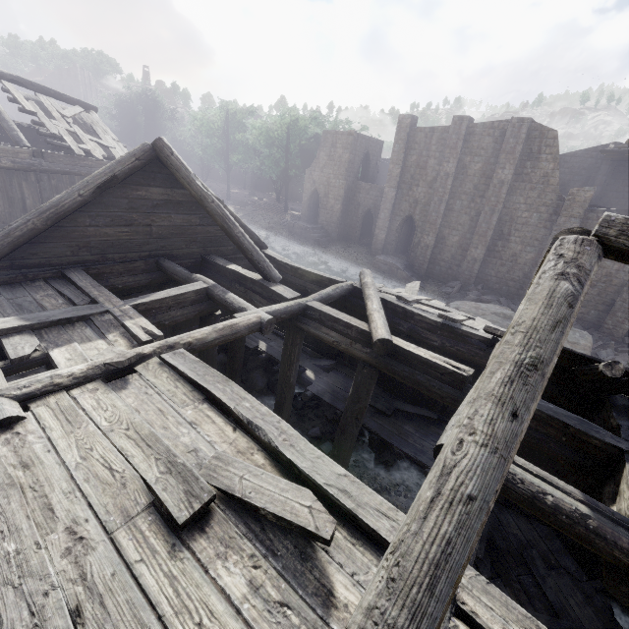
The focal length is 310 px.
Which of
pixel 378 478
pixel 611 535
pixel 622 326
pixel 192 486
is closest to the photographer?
pixel 192 486

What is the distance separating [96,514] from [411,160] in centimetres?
3173

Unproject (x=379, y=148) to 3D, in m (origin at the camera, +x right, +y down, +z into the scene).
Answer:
(7.34, -18.59, 35.31)

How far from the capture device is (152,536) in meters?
2.84

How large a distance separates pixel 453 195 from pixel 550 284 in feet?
88.8

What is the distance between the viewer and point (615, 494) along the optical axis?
4.58 meters

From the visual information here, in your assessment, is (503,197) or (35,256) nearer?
(35,256)

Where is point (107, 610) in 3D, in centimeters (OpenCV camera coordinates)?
(-154, 220, 234)

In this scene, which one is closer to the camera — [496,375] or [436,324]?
[496,375]

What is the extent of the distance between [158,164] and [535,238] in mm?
25378

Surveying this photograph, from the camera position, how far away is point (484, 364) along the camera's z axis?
8.27 metres

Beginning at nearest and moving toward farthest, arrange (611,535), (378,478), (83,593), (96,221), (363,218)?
(83,593) → (611,535) → (96,221) → (378,478) → (363,218)

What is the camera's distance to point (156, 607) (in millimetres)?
2404

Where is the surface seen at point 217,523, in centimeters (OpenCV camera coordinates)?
(-93, 201, 303)

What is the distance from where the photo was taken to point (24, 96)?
14445 mm

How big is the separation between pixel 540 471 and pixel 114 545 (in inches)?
196

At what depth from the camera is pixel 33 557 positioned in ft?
8.17

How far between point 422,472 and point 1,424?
10725mm

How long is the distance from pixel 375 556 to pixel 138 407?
3.33m

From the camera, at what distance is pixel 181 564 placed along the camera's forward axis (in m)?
2.68

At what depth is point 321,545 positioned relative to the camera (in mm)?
3006

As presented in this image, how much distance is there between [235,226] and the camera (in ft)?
28.5

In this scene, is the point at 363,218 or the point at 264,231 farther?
the point at 264,231
